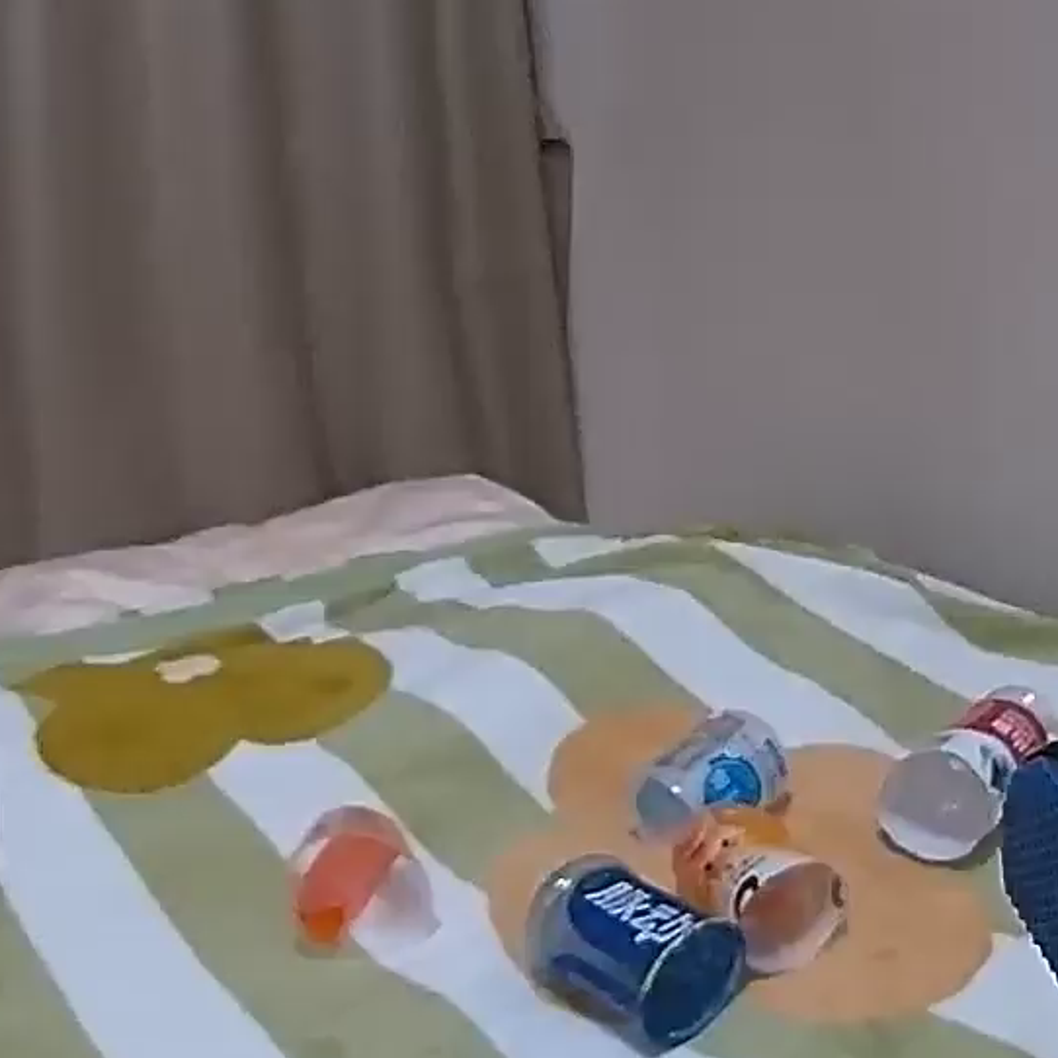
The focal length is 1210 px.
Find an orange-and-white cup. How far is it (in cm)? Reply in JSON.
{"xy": [770, 881], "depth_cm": 50.5}
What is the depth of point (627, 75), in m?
1.26
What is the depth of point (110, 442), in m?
1.21
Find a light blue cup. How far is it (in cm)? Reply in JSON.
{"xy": [715, 764], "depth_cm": 60.1}
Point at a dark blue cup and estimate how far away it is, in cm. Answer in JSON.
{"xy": [637, 949], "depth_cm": 47.2}
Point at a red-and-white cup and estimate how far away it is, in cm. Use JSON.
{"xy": [965, 777], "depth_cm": 54.6}
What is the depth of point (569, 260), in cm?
139.5
